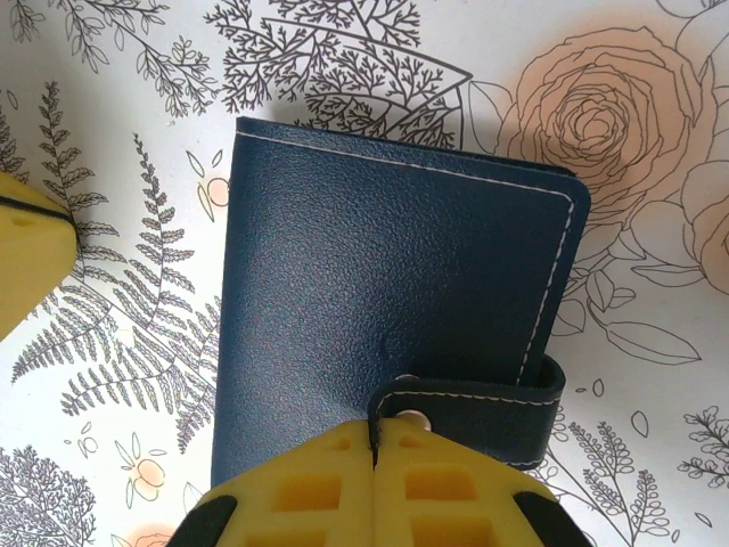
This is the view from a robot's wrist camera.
To point right at the wallet at (x=395, y=274), the image-frame shift for the gripper is up.
The camera depth at the wallet at (x=395, y=274) is 4 inches.
